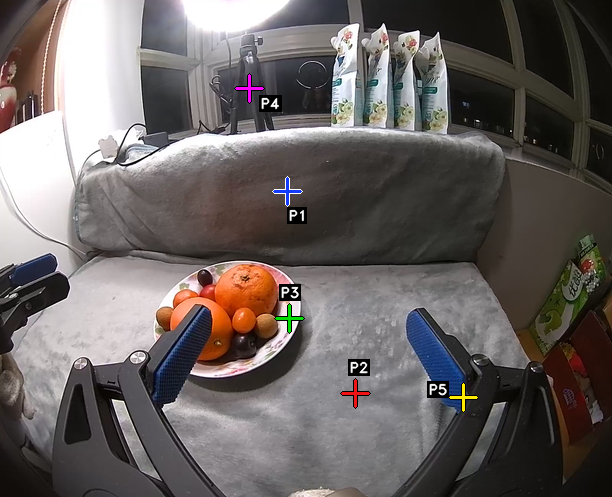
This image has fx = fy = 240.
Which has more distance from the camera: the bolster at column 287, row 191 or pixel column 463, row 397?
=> The bolster at column 287, row 191.
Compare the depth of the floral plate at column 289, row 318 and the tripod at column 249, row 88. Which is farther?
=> The tripod.
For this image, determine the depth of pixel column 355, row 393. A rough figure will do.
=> Roughly 178 millimeters.
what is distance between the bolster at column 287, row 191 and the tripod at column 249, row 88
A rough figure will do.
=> Roughly 214 millimeters.
